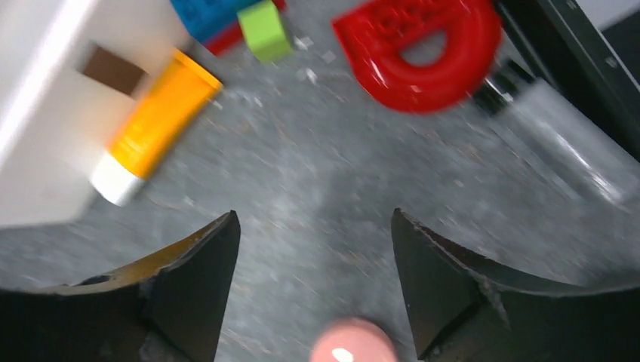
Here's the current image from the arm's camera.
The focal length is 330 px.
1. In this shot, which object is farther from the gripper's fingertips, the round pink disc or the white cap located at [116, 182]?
white cap
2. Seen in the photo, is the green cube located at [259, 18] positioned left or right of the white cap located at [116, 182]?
right
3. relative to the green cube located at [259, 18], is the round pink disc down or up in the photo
down
